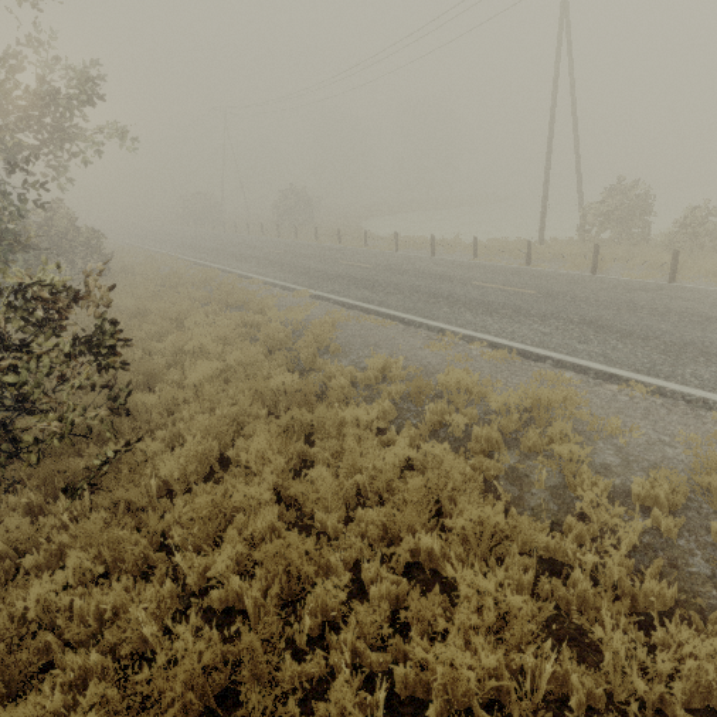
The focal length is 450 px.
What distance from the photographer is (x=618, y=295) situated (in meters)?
12.0

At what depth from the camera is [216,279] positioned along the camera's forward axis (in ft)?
63.6

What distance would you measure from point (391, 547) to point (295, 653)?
123cm

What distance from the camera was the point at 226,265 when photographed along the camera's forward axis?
854 inches

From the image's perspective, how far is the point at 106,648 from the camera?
4.06 meters

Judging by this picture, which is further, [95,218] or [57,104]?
[95,218]

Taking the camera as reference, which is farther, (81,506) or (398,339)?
(398,339)

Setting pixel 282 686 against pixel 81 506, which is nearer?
pixel 282 686

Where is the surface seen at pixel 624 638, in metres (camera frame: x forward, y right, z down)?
(3.63, 2.08, 2.17)

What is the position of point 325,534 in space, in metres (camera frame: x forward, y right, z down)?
(5.35, -0.38, 2.01)

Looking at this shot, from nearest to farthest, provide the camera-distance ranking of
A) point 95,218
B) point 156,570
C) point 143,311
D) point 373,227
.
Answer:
point 156,570 < point 143,311 < point 373,227 < point 95,218

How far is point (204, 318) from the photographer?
40.3 ft

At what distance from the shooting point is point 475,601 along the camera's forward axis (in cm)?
382

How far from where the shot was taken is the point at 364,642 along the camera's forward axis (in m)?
4.08

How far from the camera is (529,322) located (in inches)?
415

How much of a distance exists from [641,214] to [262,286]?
1584 cm

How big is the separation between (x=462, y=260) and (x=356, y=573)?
16.2m

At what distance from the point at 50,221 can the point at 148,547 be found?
19.0 meters

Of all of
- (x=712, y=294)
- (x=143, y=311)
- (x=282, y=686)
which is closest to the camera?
(x=282, y=686)

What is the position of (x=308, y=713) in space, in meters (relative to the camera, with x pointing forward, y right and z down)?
(3.64, -0.38, 2.70)

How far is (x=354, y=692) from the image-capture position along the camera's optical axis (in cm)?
342
